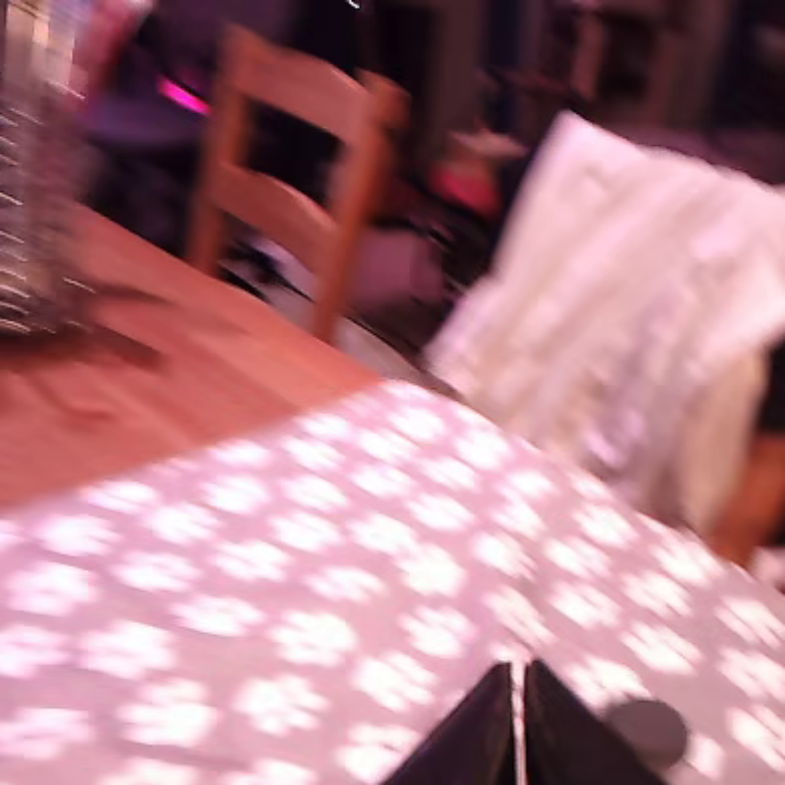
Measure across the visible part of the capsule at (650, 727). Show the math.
True size ≈ 2.9 cm
Endpoints: (624, 701), (681, 758)
Apparent size = √((681 − 624)² + (758 − 701)²) = 81 px
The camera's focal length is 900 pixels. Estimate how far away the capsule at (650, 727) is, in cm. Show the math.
Distance = focal length × true size ÷ apparent size = 900 × 2.9 ÷ 81 = 32.2 cm
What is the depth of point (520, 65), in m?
3.357
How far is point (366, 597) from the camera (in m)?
0.428
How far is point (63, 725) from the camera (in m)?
0.337
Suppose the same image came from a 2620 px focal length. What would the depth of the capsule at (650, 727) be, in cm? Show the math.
Distance = focal length × true size ÷ apparent size = 2620 × 2.9 ÷ 81 = 93.8 cm
